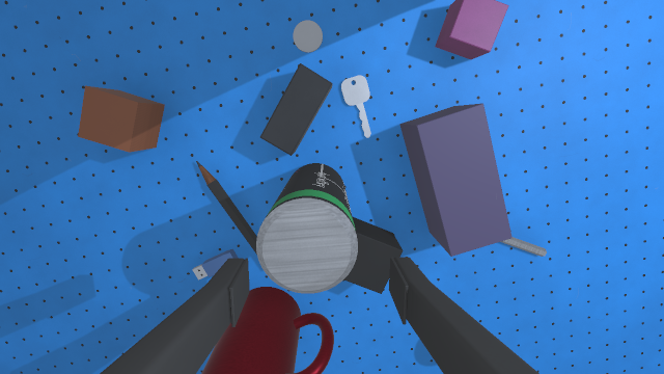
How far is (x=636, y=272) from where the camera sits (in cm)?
31.1

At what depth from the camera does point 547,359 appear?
0.33 metres

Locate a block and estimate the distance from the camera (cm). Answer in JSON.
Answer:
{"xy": [296, 109], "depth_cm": 23.9}

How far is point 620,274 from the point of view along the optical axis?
12.26 inches

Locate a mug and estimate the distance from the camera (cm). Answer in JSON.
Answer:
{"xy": [269, 338], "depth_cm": 24.2}

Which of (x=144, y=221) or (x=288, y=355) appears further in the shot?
(x=144, y=221)

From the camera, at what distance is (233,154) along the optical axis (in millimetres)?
281

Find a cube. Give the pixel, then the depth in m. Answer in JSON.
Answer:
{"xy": [372, 256], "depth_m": 0.257}

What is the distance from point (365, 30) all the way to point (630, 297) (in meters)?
0.37

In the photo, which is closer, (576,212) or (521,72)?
(521,72)

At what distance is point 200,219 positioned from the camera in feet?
0.96

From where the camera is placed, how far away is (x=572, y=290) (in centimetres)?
31.5

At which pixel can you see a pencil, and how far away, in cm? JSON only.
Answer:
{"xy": [229, 207], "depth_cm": 28.1}

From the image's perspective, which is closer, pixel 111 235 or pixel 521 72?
pixel 521 72

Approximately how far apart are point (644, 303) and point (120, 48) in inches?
21.79

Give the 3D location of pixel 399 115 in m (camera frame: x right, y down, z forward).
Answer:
(0.060, -0.063, 0.275)

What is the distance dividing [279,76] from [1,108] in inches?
9.56

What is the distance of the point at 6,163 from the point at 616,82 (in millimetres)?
546

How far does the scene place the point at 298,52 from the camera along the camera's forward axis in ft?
0.86

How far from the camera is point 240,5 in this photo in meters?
0.26

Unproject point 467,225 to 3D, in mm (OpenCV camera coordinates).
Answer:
(105, 30, 240)

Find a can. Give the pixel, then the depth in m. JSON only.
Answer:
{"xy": [309, 233], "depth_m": 0.156}

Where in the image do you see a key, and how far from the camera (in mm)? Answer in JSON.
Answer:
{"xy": [357, 98], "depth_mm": 269}
